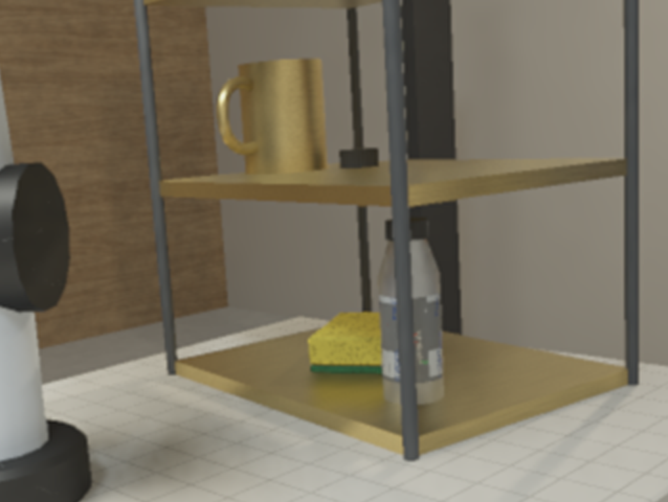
I need the actual distance from the sponge at (347,345) to the bottle at (423,317), not the on-screen one. In meters, please.
=> 0.110
the camera and the mug at (278,115) less than 1 m apart?
=> Yes.
In terms of depth, which comes first from the camera: pixel (420,455) or the sponge at (347,345)?
=> pixel (420,455)
Is it the case that pixel (25,386) is closer to the camera than the bottle at (423,317)?
=> Yes.
what is distance of pixel (427,114) to the camera
In meters, please.
=> 2.257
From this vantage point, how far off is pixel (23,433), in meters?
=> 0.531
